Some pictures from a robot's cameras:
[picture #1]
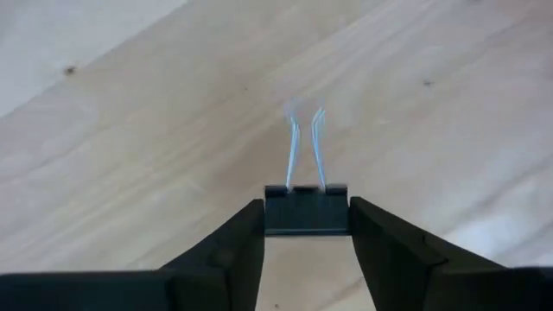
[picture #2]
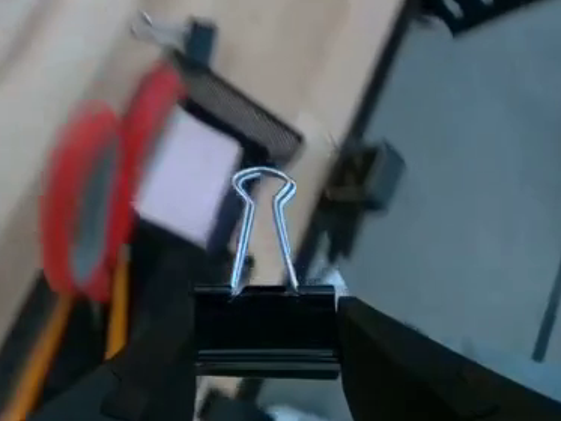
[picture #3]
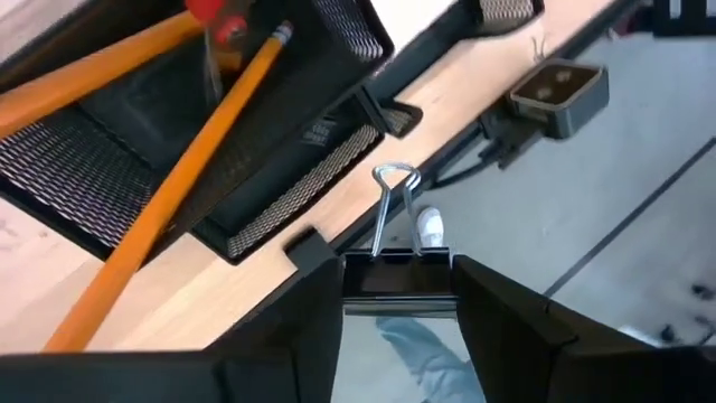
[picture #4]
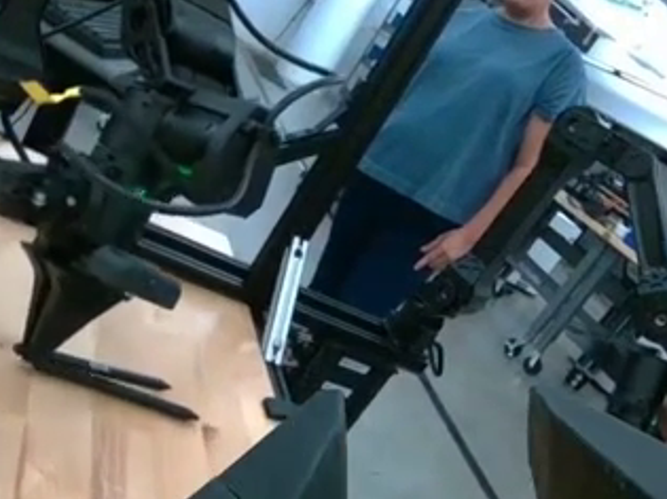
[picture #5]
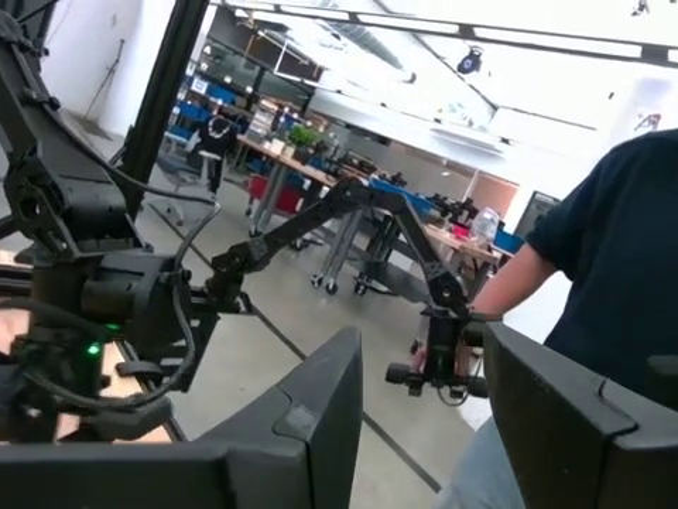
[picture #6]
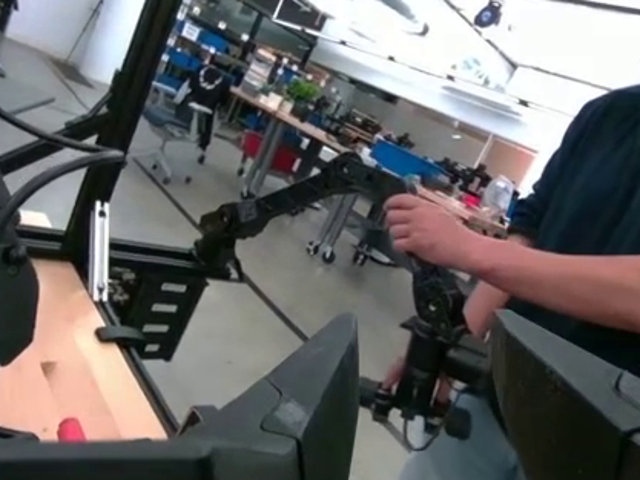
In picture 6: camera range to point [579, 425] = 64 mm.
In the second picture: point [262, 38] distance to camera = 359 mm.
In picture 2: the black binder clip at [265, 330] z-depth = 98 mm.
